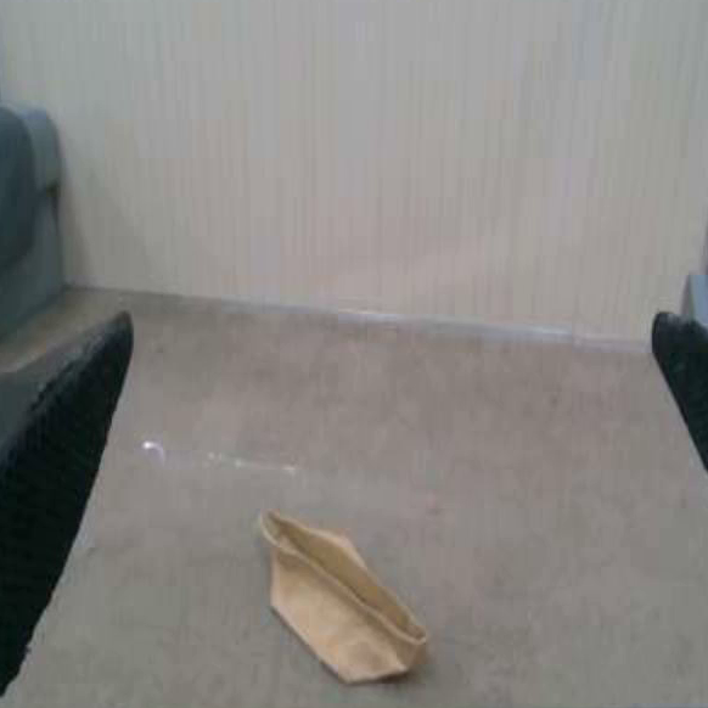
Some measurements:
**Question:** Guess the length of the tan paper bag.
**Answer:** 210 mm.

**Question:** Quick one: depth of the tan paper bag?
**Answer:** 588 mm.

